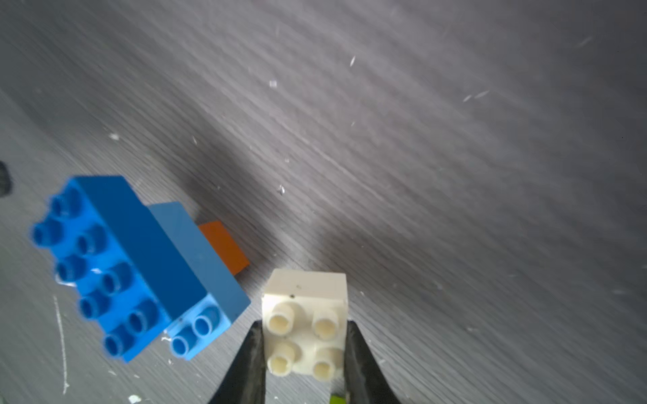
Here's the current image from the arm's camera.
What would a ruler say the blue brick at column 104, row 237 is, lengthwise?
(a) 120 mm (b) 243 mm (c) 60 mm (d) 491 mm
c
